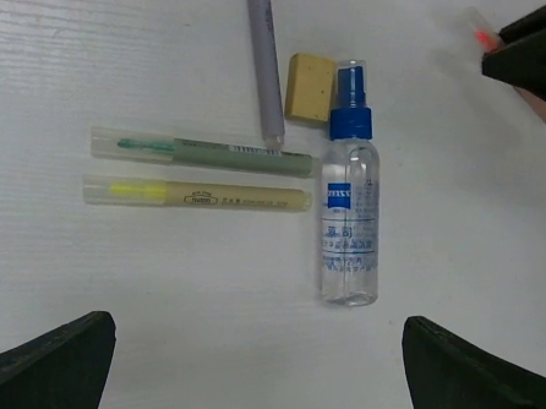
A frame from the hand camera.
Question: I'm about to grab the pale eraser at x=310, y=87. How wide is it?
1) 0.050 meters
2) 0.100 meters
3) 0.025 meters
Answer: 3

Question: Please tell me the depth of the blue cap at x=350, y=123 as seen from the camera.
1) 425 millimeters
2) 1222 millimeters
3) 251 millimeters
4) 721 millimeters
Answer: 3

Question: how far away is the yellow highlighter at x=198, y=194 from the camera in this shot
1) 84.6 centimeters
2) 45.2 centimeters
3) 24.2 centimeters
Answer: 3

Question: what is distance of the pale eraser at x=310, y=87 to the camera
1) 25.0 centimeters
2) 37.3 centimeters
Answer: 1

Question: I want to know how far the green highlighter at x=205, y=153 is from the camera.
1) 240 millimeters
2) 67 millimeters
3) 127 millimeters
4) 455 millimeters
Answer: 1

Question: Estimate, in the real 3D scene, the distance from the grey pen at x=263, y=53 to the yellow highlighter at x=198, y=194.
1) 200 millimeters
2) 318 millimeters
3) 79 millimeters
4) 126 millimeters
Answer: 3

